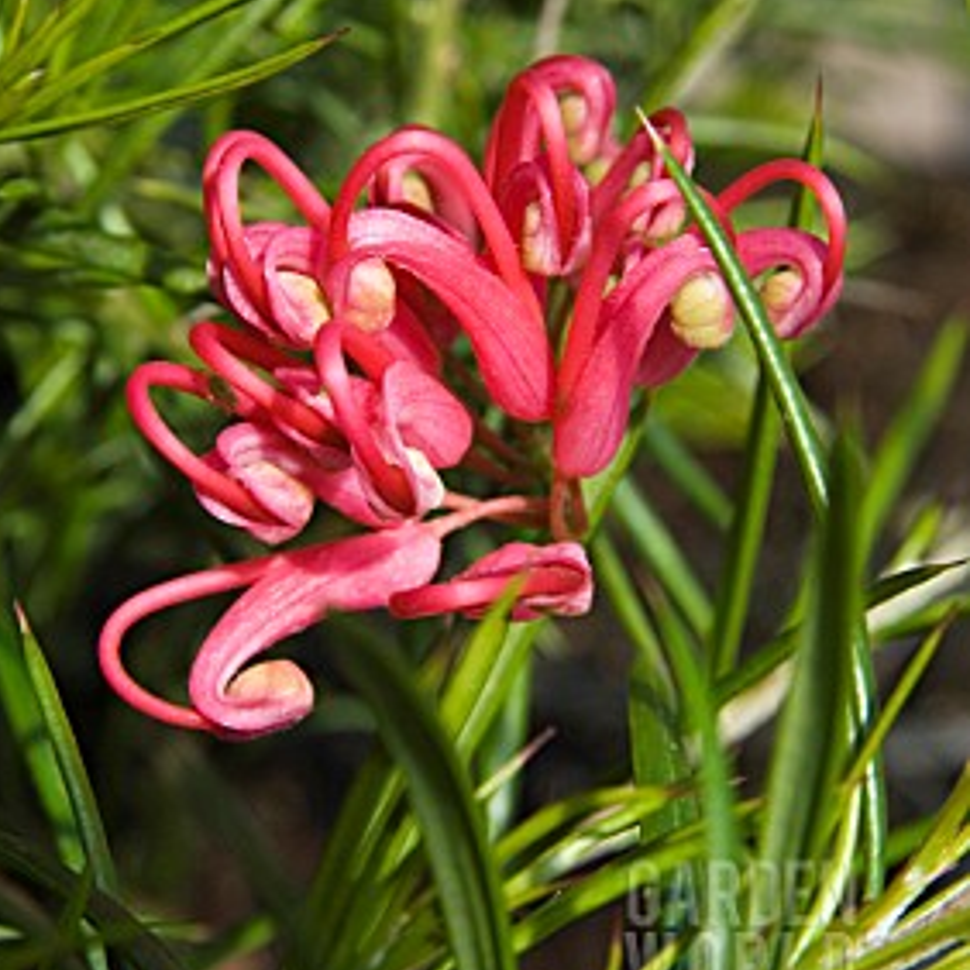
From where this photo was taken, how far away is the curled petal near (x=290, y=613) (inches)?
It's roughly 6.0 in from the lens.

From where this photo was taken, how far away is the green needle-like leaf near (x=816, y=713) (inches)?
It's roughly 5.2 in from the lens.

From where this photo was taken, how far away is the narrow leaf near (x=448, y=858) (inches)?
It's roughly 5.1 in from the lens.

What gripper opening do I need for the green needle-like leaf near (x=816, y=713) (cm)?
Looks like 0.3 cm.

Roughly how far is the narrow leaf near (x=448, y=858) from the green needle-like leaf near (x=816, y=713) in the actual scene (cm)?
roughly 1.7 cm

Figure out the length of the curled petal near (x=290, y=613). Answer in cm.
My estimate is 1.5 cm.

